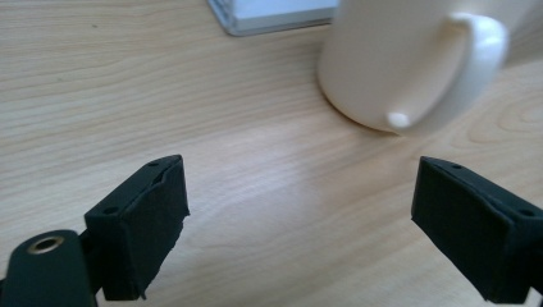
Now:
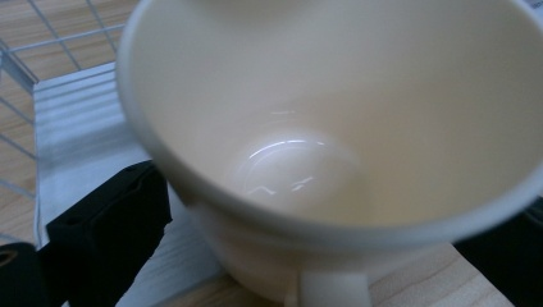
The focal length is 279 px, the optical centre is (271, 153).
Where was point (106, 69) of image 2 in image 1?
out of view
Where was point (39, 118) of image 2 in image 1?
out of view
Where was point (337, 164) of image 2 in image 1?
out of view
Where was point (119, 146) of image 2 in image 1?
out of view
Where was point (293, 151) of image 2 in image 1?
out of view
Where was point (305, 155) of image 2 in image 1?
out of view
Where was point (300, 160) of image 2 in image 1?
out of view
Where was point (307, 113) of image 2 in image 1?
out of view
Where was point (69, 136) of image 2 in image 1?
out of view
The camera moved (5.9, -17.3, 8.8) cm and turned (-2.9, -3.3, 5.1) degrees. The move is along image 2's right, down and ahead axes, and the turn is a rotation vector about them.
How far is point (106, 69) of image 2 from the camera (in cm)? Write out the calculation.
In image 1: out of view, so can't triangulate
Estimated depth ~ 17.8 cm
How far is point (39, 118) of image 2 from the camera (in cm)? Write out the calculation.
In image 1: out of view, so can't triangulate
Estimated depth ~ 15.7 cm
